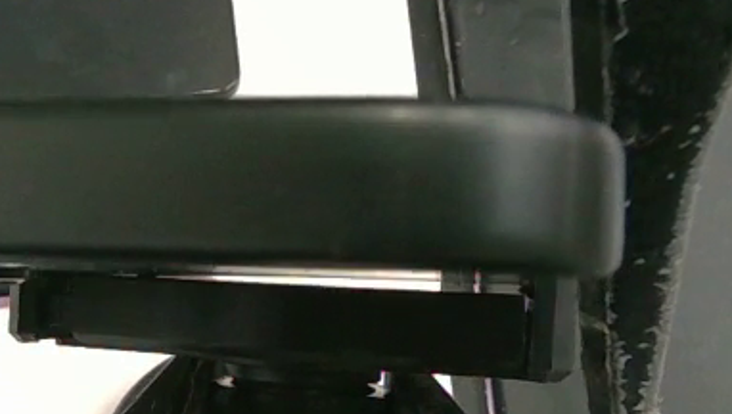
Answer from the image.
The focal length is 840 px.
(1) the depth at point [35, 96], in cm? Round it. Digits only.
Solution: 36
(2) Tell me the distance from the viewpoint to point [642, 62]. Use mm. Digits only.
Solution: 75
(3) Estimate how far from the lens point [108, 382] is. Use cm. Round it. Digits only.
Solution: 32
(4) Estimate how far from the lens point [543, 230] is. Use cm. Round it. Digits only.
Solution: 5
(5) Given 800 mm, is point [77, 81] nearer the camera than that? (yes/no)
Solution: Yes.
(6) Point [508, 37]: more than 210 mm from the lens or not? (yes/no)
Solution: Yes.
